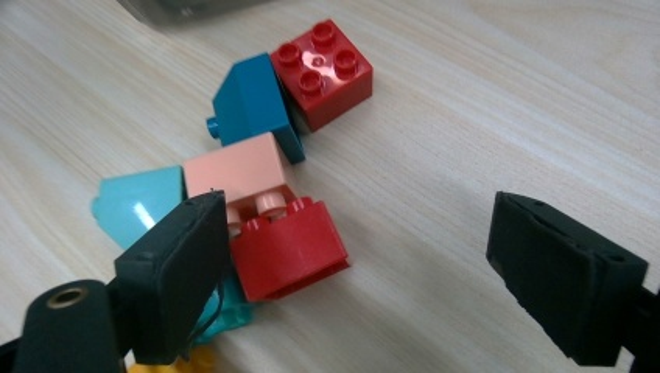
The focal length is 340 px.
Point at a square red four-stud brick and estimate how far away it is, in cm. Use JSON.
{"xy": [324, 70], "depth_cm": 13.1}
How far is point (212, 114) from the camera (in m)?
0.15
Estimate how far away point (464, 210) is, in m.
0.13
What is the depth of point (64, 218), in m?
0.15
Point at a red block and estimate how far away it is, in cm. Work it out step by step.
Location: (288, 246)
Opposite edges: (237, 270), (334, 226)
Size in pixels = sqrt((334 - 237)^2 + (270 - 226)^2) = 107 px
Real size: about 3.2 cm
Distance from the camera = focal length * real size / size in pixels = 340 * 3.2 / 107 = 10.2 cm
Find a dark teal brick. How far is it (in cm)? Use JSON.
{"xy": [254, 106], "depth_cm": 11.5}
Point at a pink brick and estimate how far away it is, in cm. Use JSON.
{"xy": [237, 171], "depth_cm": 10.8}
